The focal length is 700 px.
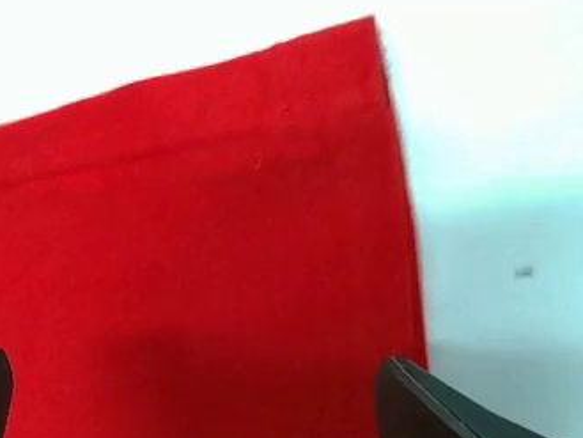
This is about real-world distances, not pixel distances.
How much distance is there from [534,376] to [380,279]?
0.05m

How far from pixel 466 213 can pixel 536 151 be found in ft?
0.07

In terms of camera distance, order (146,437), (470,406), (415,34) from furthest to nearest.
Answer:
(146,437)
(415,34)
(470,406)

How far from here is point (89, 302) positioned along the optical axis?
0.626ft

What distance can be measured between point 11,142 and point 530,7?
13.5 centimetres

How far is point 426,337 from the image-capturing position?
181 mm

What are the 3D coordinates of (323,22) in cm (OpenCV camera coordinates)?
(0.7, -4.7, 17.4)

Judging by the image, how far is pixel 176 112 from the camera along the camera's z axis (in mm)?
182

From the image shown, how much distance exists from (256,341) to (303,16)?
3.28 inches

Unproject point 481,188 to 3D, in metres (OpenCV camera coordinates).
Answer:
(0.045, -0.007, 0.175)

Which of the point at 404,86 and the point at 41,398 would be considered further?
the point at 41,398

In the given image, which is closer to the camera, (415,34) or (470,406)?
(470,406)

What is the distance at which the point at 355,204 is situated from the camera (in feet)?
0.59

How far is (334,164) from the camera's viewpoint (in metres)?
0.18

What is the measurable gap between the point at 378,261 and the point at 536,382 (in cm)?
5.0

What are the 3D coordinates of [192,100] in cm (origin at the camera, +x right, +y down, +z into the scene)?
(-2.6, -3.0, 18.1)

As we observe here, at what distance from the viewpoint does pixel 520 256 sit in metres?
0.18

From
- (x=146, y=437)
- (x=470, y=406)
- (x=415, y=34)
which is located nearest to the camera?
(x=470, y=406)

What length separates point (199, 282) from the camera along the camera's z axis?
186 millimetres

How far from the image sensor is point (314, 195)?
0.18 metres

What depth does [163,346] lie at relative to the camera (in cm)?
19.0

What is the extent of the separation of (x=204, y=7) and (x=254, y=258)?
0.209 feet

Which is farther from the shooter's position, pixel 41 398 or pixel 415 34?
pixel 41 398
